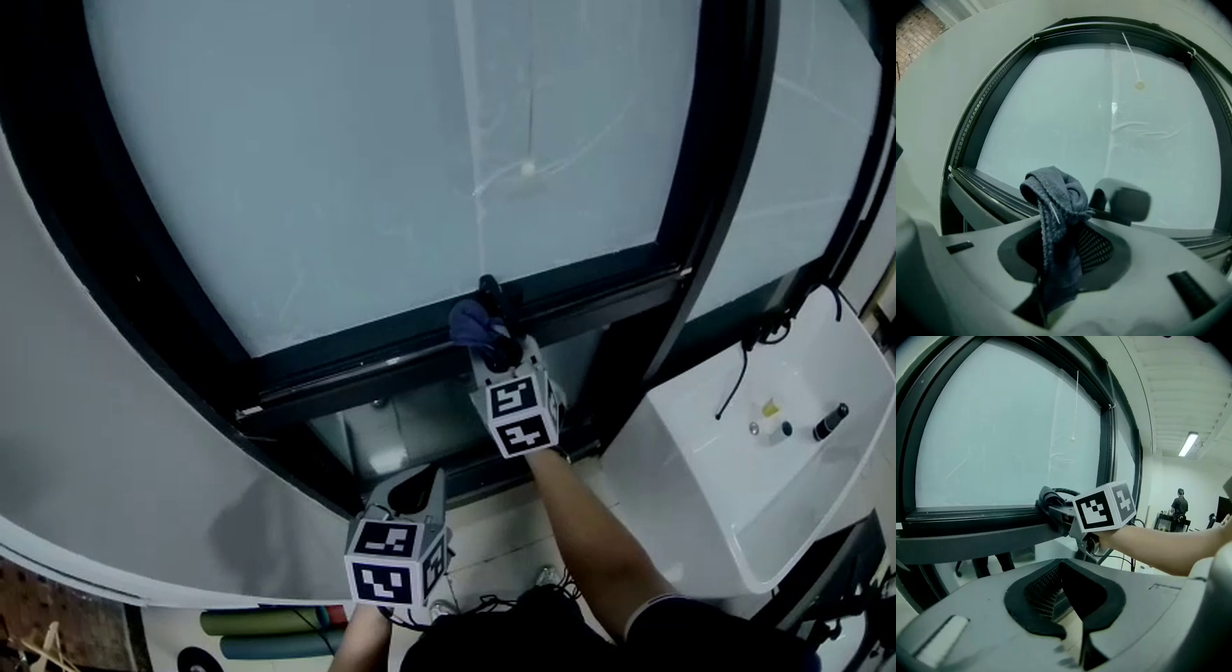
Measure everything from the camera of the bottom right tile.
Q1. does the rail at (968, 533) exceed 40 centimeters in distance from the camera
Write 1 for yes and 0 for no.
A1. 0

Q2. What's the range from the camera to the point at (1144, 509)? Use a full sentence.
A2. The point at (1144, 509) appears at a camera distance of 223.9 centimeters.

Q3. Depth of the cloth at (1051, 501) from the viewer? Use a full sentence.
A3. The distance from the camera to the cloth at (1051, 501) is 26.1 centimeters.

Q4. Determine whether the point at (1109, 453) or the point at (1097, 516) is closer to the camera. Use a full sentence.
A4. In the depth comparison of the point at (1109, 453) and the point at (1097, 516), the closer one is the point at (1097, 516).

